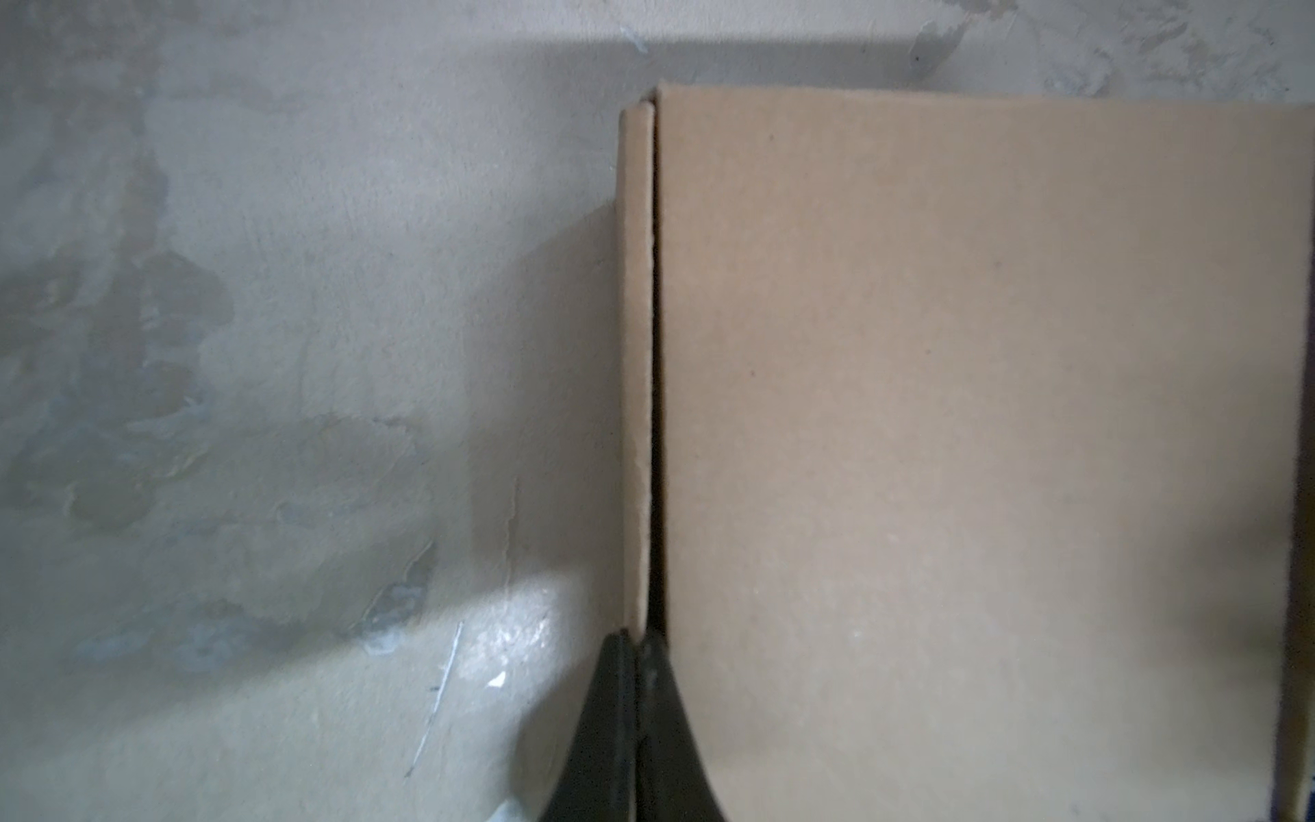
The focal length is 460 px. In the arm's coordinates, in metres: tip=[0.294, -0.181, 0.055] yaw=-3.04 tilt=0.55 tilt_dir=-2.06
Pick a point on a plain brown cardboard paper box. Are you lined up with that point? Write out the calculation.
Plain brown cardboard paper box: pixel (974, 306)
Going straight down, the gripper lands at: (579, 579)
Gap right in the picture: about 0.071 m
Gap up in the picture: about 0.068 m
Picture right, in the arm's axes = (cos(yaw), sin(yaw)) = (cos(-3.04), sin(-3.04)) = (-0.995, -0.101)
Picture up, in the arm's axes = (-sin(yaw), cos(yaw)) = (0.101, -0.995)
Move = gap right * picture right + gap up * picture up = 0.071 * (-0.995, -0.101) + 0.068 * (0.101, -0.995) = (-0.064, -0.075) m
Target = tip + move = (0.294, -0.181) + (-0.064, -0.075) = (0.230, -0.256) m
Length of the move = sqrt((-0.064)^2 + (-0.075)^2) = 0.099 m
Lined up (within 0.02 m)? 0.099 >= 0.02, so no
